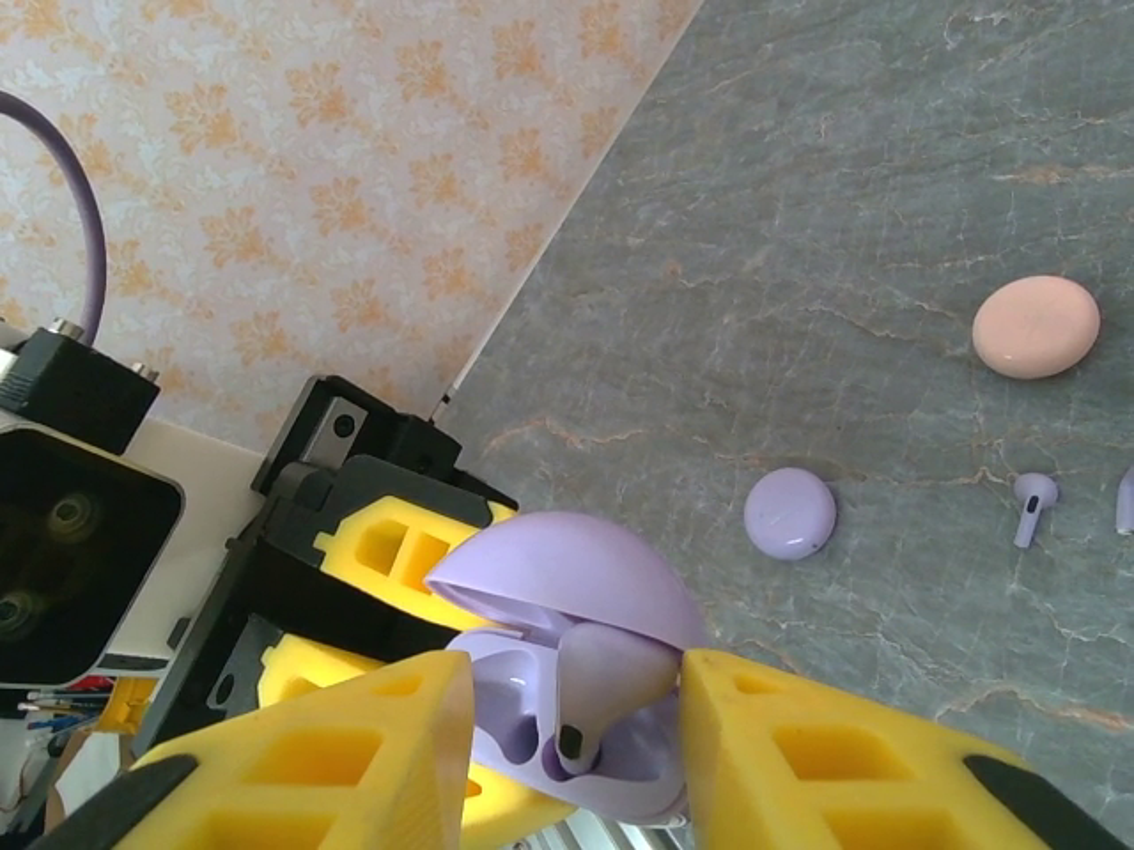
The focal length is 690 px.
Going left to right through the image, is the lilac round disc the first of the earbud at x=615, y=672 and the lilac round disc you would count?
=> No.
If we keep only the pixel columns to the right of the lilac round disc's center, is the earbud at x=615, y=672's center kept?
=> No.
